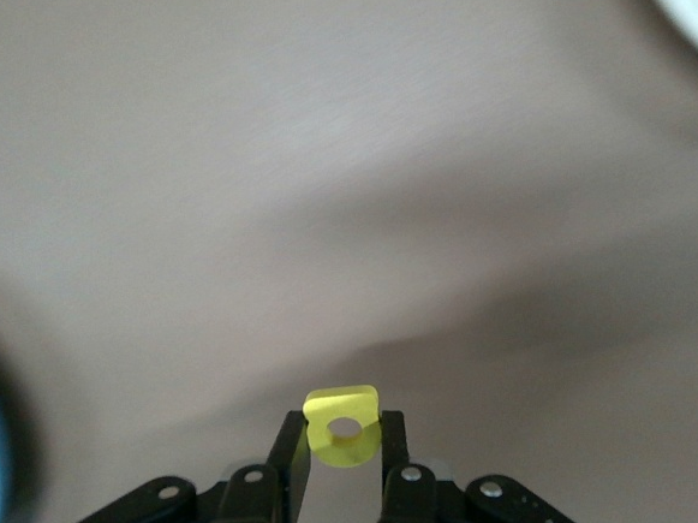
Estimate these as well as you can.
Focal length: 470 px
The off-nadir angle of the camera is 15°.
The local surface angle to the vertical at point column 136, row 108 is 90°.
